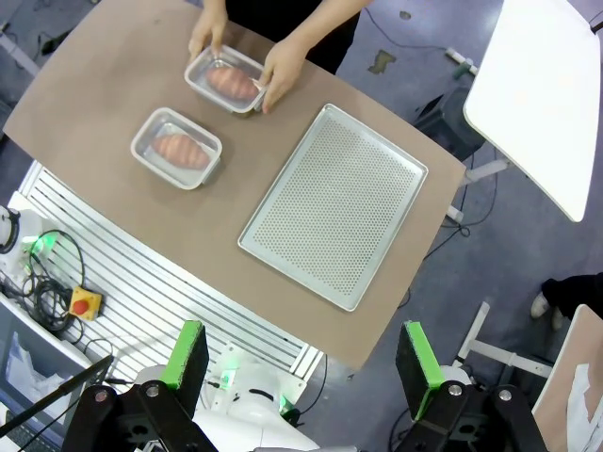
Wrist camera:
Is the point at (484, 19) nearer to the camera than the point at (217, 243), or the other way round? The point at (217, 243), it seems.
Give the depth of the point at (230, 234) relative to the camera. The point at (230, 234) sits about 0.75 m away.
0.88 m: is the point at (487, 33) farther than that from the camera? yes
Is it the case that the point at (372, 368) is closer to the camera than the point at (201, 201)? no
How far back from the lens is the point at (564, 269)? 1.86 m.
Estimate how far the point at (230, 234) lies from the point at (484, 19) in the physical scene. Looks like 2.52 m.
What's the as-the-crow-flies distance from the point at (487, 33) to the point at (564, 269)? approx 1.77 m
